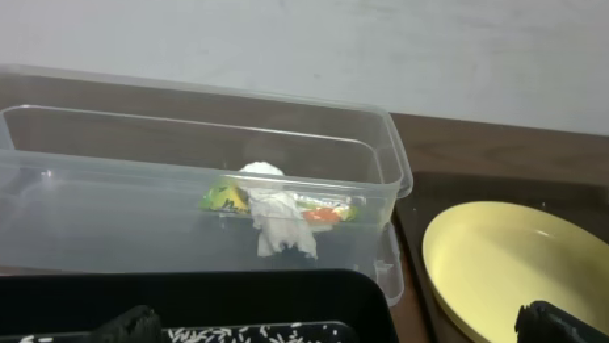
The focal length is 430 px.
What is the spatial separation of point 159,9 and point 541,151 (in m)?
0.53

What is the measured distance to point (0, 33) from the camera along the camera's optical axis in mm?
562

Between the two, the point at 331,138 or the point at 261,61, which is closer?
the point at 331,138

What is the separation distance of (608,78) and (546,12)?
0.481 ft

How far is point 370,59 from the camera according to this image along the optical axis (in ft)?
1.87

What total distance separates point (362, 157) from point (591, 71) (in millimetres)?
430

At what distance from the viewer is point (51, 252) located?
11.44 inches

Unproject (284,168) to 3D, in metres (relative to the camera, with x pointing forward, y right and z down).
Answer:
(0.389, -0.018, -0.002)

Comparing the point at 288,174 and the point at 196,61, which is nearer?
the point at 288,174

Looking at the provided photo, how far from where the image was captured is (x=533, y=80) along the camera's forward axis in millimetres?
581

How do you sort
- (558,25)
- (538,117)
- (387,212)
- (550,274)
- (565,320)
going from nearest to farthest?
(565,320)
(387,212)
(550,274)
(558,25)
(538,117)

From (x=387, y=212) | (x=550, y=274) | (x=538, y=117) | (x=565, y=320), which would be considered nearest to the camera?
(x=565, y=320)

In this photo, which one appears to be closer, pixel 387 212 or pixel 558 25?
pixel 387 212

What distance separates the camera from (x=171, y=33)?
1.829 feet

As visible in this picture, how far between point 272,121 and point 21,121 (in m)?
0.20

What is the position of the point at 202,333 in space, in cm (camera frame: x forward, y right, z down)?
(27.1, -6.3, 10.1)

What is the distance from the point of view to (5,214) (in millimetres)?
273

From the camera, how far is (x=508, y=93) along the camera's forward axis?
59.2 cm

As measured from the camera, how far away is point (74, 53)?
572 millimetres

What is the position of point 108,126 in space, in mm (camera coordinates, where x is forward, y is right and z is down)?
(373, -165, -38)

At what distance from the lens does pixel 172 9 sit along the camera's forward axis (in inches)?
21.36

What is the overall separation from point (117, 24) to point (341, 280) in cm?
45.7

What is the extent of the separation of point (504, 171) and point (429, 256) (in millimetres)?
228
